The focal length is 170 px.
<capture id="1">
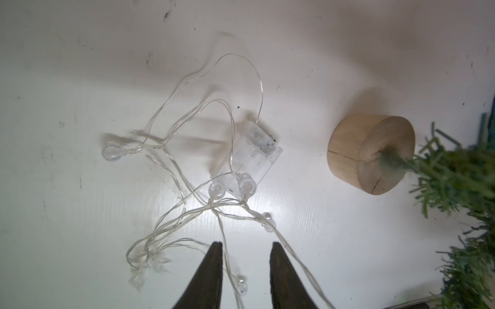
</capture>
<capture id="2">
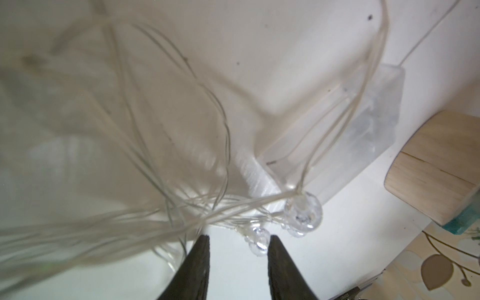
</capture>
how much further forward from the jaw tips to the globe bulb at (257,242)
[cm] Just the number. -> 2.4
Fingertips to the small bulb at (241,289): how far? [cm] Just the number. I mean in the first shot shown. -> 21.6
